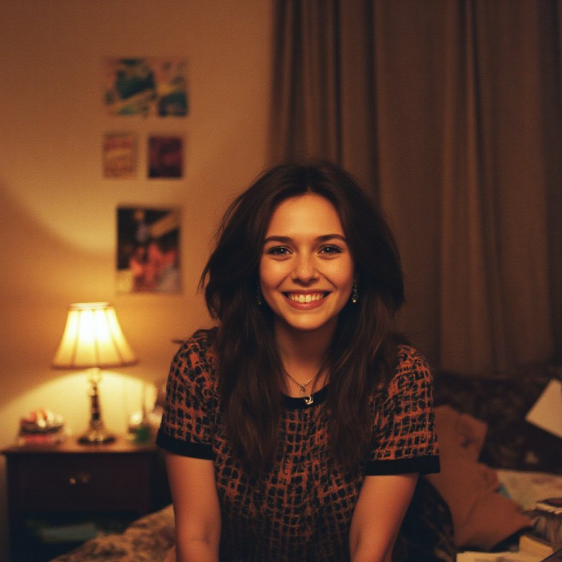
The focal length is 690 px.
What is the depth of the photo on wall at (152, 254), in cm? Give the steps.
Edge pixels: (148, 207), (148, 293)
True size ~ 39.0 cm
Size in pixels = 293 - 207 = 86 px
Depth = focal length * true size / size in pixels = 690 * 39.0 / 86 = 312.9 cm
